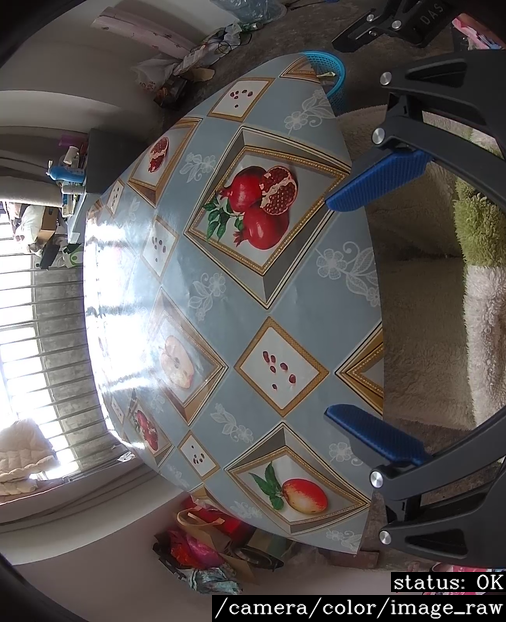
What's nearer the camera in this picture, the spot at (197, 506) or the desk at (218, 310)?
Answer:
The desk at (218, 310).
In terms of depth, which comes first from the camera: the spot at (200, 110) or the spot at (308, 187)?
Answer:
The spot at (308, 187).
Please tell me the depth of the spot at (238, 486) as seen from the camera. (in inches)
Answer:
9.8 in.
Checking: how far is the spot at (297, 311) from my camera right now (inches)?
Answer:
7.2 in.
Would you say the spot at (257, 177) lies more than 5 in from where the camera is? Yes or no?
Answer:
Yes.
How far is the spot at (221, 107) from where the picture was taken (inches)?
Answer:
7.8 in.
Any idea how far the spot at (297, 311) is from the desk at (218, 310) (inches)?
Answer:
3.3 in.
